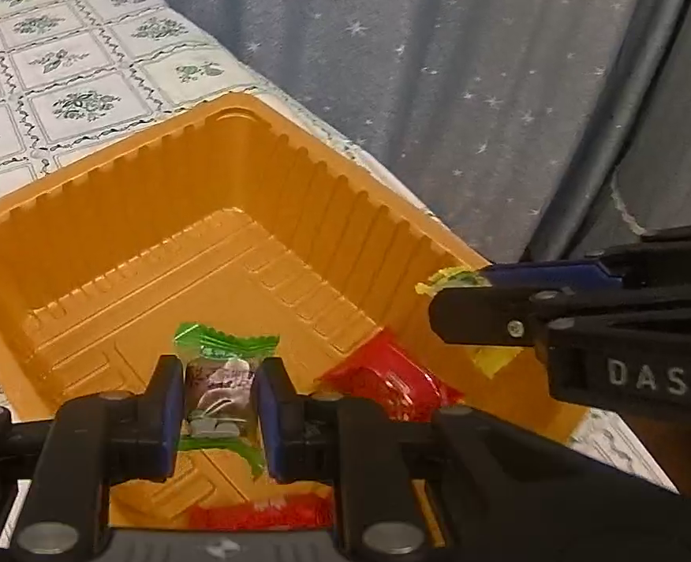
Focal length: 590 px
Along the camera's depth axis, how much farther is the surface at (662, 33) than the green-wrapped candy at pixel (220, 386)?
Around 0.796 meters deeper.

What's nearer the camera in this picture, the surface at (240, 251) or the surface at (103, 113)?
The surface at (240, 251) sits closer.

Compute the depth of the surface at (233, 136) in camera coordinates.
Maybe 0.348 meters.

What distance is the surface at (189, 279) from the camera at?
I'd estimate 0.330 meters.

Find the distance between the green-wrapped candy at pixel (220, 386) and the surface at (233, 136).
Looks like 0.243 meters.

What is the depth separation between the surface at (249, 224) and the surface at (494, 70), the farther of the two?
That's about 0.720 meters.

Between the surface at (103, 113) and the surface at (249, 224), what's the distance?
Somewhere around 0.160 meters.

